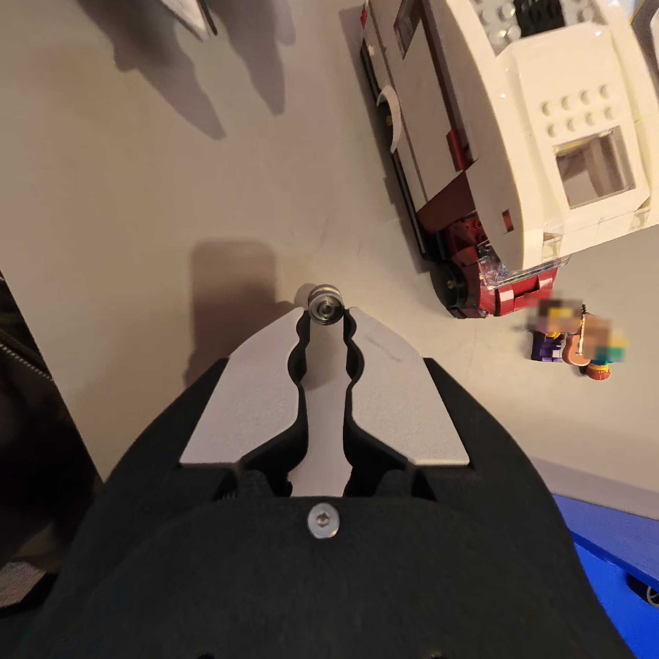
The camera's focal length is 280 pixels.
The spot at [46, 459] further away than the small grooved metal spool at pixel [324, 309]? Yes
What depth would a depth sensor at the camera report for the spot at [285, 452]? 0.071 metres
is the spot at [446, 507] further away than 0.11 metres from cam No
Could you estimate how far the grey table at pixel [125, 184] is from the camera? 0.158 metres
